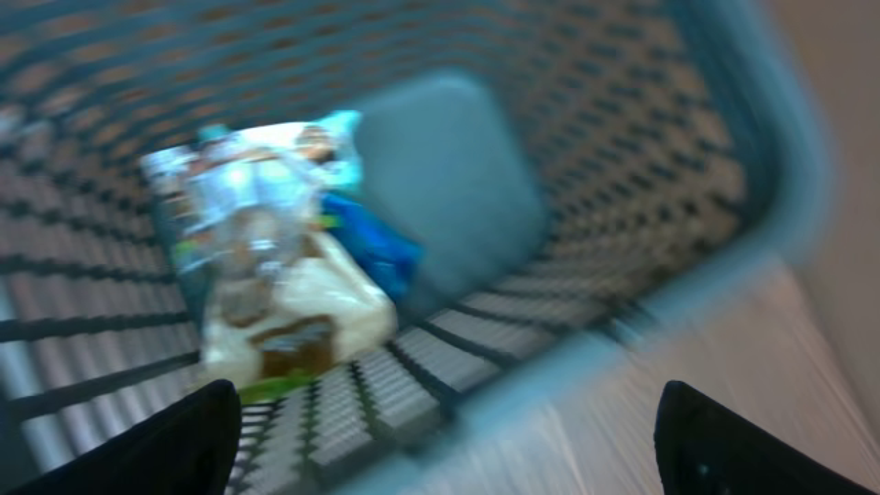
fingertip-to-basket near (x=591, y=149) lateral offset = 5 inches right
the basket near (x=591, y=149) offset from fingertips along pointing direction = 13 inches
